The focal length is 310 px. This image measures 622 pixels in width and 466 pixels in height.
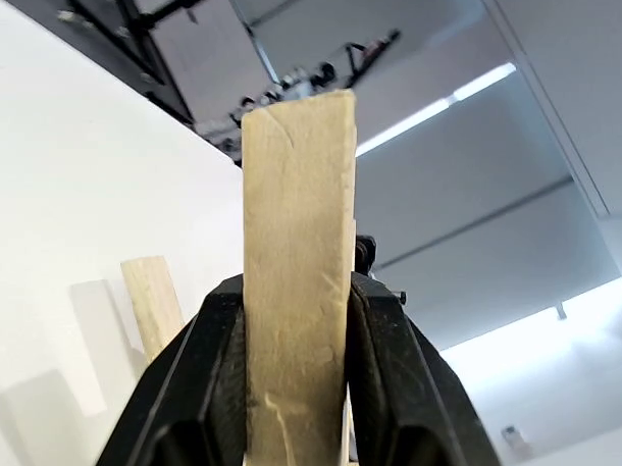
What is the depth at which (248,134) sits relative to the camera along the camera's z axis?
0.07 meters

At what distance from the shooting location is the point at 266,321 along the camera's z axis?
2.71 inches

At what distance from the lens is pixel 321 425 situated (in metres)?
0.07

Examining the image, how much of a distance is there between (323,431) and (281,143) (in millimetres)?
66

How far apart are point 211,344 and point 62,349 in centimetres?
23.9

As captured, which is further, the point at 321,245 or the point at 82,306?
the point at 82,306

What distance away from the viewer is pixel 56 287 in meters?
0.24

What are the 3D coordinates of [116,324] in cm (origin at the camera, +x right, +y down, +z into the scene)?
(-17.6, 8.3, 27.6)

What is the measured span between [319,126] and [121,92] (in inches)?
22.30

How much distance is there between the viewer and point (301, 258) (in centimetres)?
6.9

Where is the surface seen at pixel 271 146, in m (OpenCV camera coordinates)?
(-0.009, -0.020, 0.073)

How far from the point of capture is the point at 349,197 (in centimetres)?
7.1

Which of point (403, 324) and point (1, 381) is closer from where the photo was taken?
point (403, 324)

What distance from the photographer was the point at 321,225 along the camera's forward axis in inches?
2.72

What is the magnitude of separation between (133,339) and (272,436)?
0.894 feet

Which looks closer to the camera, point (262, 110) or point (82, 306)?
point (262, 110)

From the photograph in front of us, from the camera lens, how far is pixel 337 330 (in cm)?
6.7

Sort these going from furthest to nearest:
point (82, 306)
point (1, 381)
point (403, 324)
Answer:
point (82, 306), point (1, 381), point (403, 324)

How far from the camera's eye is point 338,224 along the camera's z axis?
0.07 metres

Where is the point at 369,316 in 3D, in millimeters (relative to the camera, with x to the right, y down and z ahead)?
(13, 19, 68)

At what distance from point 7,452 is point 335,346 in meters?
0.22

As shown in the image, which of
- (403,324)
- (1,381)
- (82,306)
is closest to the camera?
(403,324)

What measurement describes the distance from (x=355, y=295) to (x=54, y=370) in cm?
24.7
